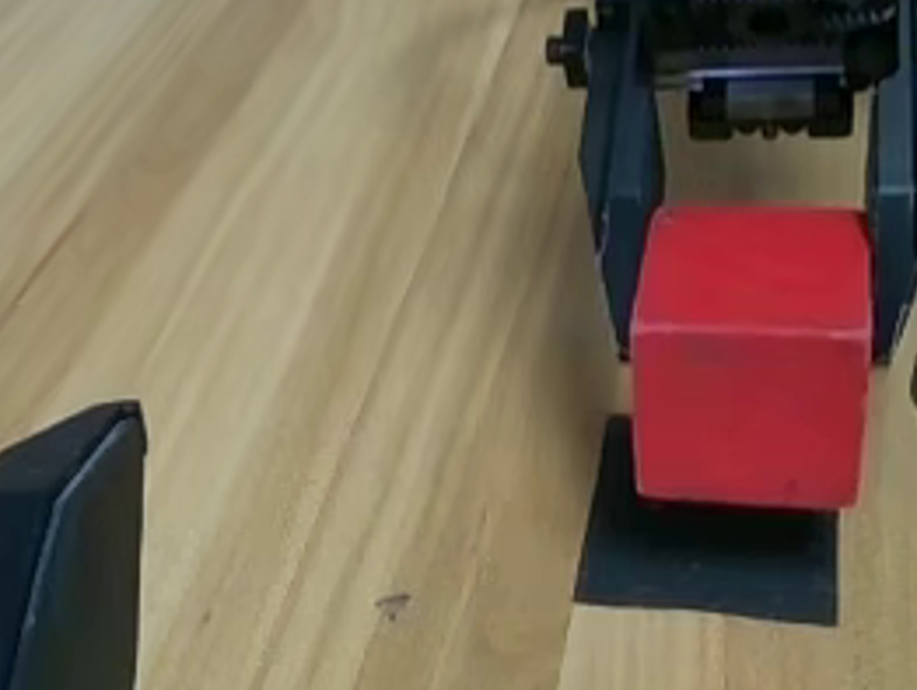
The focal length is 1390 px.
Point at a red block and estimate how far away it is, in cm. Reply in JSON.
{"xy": [750, 334], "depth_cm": 23.2}
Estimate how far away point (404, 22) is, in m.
0.469
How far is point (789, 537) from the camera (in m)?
0.271
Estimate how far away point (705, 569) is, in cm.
26.9
